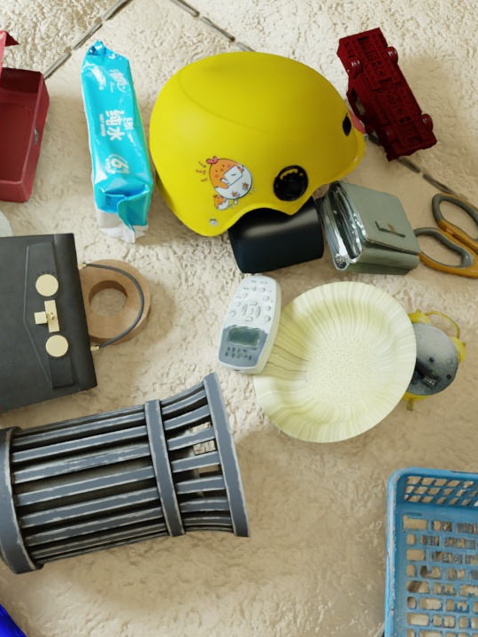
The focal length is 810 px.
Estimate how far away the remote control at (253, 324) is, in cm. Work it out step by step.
Opposite edges: (262, 275), (237, 372)
Physical size across the view ~ 11.2 cm
Size in pixels = sqrt((262 - 237)**2 + (372 - 275)**2) = 100 px
Distance = focal length * physical size / size in pixels = 810 * 11.2 / 100 = 90.7 cm
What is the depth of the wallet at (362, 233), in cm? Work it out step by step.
Opposite edges: (322, 230), (413, 230)
Physical size across the view ~ 10.3 cm
Size in pixels = 413 - 322 = 91 px
Distance = focal length * physical size / size in pixels = 810 * 10.3 / 91 = 91.7 cm
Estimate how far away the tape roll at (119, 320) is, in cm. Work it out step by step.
Opposite edges: (115, 259), (115, 344)
Physical size across the view ~ 9.5 cm
Size in pixels = 344 - 259 = 85 px
Distance = focal length * physical size / size in pixels = 810 * 9.5 / 85 = 90.5 cm
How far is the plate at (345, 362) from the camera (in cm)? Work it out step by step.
Opposite edges: (255, 375), (412, 375)
Physical size across the view ~ 17.1 cm
Size in pixels = 412 - 255 = 157 px
Distance = focal length * physical size / size in pixels = 810 * 17.1 / 157 = 88.2 cm
